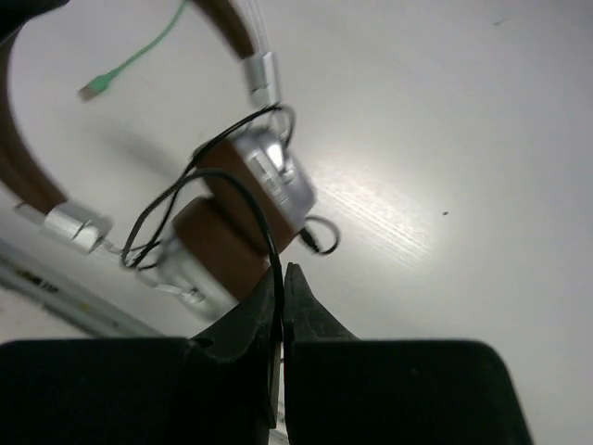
Of the two, the spot at pixel (205,344) and the spot at pixel (3,195), the farther is the spot at pixel (3,195).
Between the spot at pixel (3,195) and the spot at pixel (144,187), the distance is 5.1 inches.
From the lens, the spot at pixel (81,273) is about 13.8 inches away.
A straight line from the spot at pixel (48,325) to the spot at pixel (415,303) would be 14.4 inches long.
In this image, the depth of the spot at pixel (48,325) is roughly 13.4 inches.
The distance between the lens and the spot at pixel (144,187) is 14.4 inches.
The range from the camera to the spot at pixel (415,303) is 15.5 inches.
